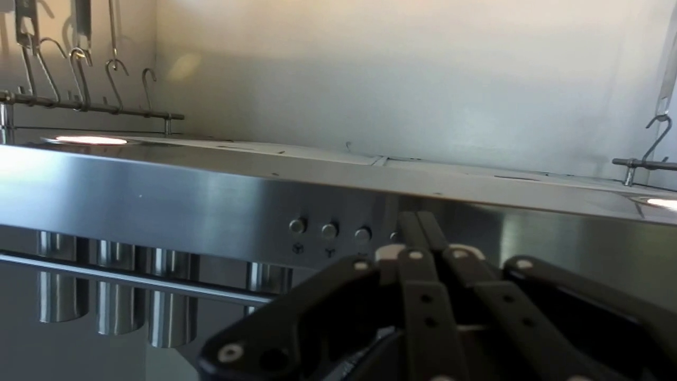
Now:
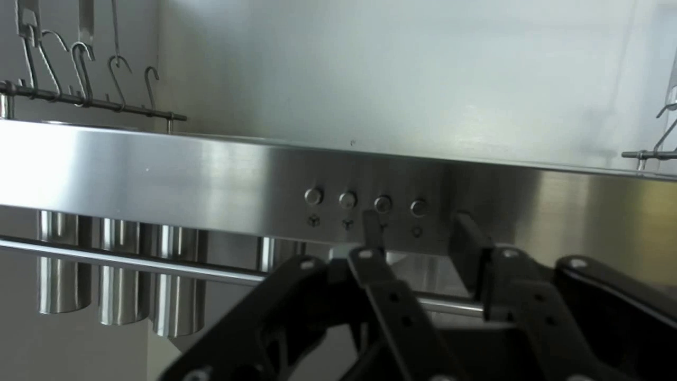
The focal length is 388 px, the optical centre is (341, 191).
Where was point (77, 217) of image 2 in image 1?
[74, 236]
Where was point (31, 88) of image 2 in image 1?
[30, 95]
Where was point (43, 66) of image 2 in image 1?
[41, 73]
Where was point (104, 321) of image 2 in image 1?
[101, 331]
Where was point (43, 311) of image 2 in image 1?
[43, 320]
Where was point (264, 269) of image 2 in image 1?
[253, 288]
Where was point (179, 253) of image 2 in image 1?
[172, 270]
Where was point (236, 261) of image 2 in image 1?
[226, 280]
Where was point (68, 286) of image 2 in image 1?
[67, 298]
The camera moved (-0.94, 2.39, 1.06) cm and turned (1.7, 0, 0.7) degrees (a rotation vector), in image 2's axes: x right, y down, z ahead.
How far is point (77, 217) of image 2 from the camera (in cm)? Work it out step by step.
Same point in image 1: (74, 236)
Lens distortion: small
Corrected for the turn = (74, 236) rotated by (-1.7, 0, -0.7) degrees = (74, 251)
Parallax in y = 251 - 217 = 34 px
Pixels from centre = 251 - 191 = 60 px
Depth = (focal length · move down - pixels from centre · move ahead) / parallax = (388 · 2.39 - 60 · 1.06) / 34 = (927.32 - 63.6) / 34 = 863.72 / 34 = 25.4 cm
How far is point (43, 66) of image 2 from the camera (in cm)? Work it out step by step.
Same point in image 1: (41, 73)
Lens distortion: small
Corrected for the turn = (41, 73) rotated by (-1.7, 0, -0.7) degrees = (42, 89)
Parallax in y = 89 - 66 = 23 px
Pixels from centre = 89 - 191 = -102 px
Depth = (focal length · move down - pixels from centre · move ahead) / parallax = (388 · 2.39 - (-102) · 1.06) / 23 = (927.32 - (-108.12)) / 23 = 1035.44 / 23 = 45.0 cm
